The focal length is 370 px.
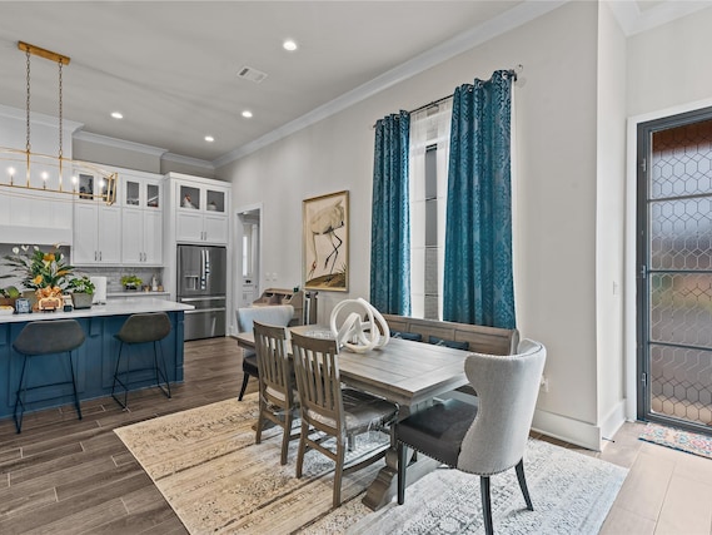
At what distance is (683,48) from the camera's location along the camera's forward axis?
2854mm

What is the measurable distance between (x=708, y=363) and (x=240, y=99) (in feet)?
17.3

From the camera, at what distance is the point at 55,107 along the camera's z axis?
472 centimetres

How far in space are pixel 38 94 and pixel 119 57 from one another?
166cm

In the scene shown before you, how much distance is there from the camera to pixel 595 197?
8.58ft

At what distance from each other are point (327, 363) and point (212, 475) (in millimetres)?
1100

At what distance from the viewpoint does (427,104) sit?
360 centimetres

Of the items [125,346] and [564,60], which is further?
[125,346]

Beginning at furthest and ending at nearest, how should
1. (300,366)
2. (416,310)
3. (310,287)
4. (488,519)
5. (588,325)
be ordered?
(310,287)
(416,310)
(588,325)
(300,366)
(488,519)

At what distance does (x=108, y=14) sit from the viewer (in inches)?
117

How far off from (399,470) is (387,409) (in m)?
0.34

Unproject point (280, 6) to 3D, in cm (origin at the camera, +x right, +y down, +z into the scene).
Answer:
(-59, -205, 291)

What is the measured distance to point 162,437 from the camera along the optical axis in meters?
2.77

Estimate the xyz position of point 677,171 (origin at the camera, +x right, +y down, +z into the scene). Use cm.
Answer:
(258, -77, 300)

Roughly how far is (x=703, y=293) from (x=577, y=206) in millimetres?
1268

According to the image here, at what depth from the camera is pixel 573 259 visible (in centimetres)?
272

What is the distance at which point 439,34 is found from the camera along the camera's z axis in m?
3.28

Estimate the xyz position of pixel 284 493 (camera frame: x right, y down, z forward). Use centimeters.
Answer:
(-41, 127, 209)

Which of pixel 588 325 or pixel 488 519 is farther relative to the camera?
pixel 588 325

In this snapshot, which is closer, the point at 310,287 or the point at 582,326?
the point at 582,326

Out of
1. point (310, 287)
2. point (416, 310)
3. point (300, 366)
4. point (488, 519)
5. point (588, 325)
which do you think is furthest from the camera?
point (310, 287)

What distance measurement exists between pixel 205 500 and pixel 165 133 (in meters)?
5.41

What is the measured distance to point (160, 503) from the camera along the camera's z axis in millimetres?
2010
